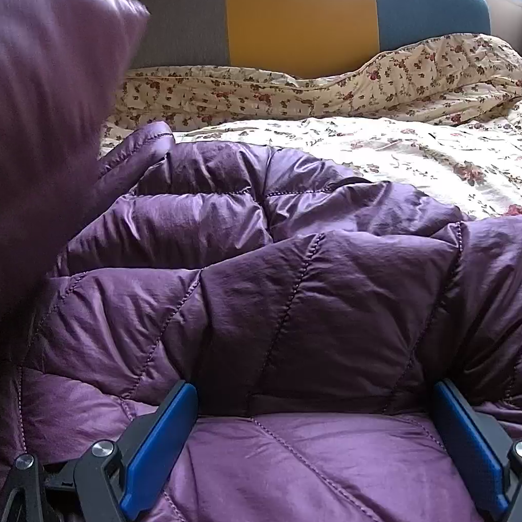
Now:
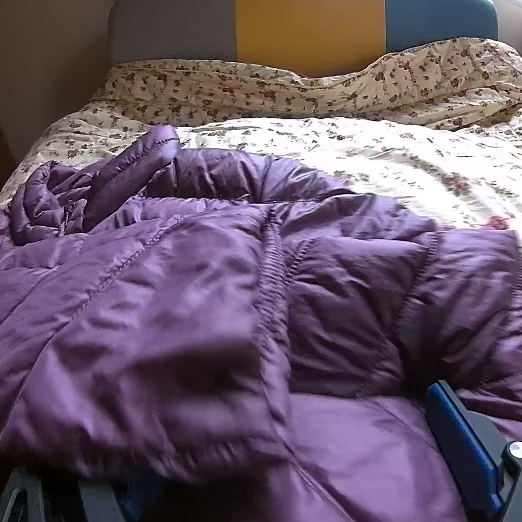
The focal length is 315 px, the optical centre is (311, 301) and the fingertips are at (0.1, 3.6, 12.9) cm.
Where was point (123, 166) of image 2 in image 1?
[113, 164]
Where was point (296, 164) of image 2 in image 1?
[301, 154]
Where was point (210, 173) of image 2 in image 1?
[207, 166]
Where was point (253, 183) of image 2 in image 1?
[255, 175]
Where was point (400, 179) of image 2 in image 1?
[411, 170]
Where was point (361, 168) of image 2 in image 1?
[369, 159]
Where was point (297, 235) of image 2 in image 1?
[306, 229]
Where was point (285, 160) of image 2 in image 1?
[289, 150]
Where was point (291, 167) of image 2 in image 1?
[296, 157]
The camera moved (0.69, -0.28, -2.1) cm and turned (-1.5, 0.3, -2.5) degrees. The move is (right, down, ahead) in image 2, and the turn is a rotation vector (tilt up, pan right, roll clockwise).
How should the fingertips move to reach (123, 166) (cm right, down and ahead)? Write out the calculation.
Match in image 1: (113, 164)
Lens distortion: too large to triangulate
Depth ~ 17.6 cm
Right of the camera ~ -13.1 cm
Down from the camera ~ -9.4 cm
Offset = (right, down, depth) - fingertips = (-13.1, -9.4, 17.6) - (0.1, 3.6, 12.9) = (-13.2, -13.0, 4.7) cm
Between the fingers? no
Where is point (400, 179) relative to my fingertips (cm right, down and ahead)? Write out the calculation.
Match in image 1: (411, 170)
Lens distortion: too large to triangulate
Depth ~ 23.3 cm
Right of the camera ~ 7.2 cm
Down from the camera ~ -9.8 cm
Offset = (right, down, depth) - fingertips = (7.2, -9.8, 23.3) - (0.1, 3.6, 12.9) = (7.1, -13.4, 10.4) cm
Between the fingers? no
